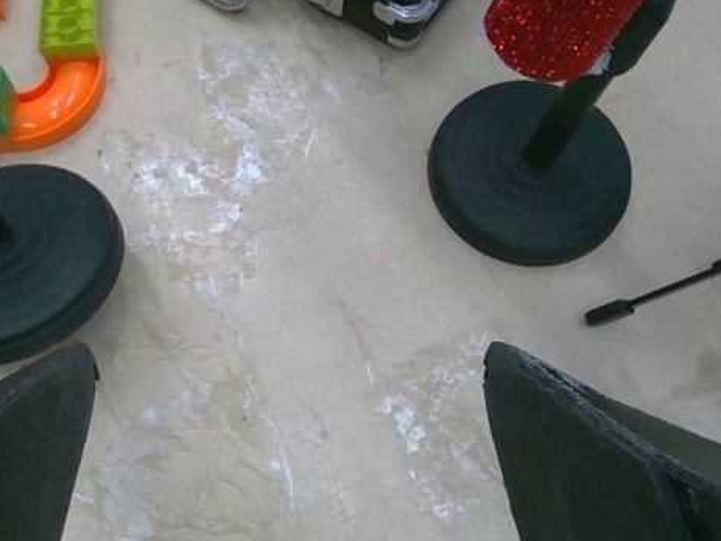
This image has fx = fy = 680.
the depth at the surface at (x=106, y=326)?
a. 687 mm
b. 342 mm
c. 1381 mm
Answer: b
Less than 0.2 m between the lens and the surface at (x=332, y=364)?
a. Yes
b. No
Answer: b
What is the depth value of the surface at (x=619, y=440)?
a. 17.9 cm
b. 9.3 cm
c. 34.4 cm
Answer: b
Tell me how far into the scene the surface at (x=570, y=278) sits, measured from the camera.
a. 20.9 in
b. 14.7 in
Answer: b
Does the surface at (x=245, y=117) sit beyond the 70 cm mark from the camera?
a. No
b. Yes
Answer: a
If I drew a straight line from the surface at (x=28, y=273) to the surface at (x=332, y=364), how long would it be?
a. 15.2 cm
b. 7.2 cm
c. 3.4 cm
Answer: a
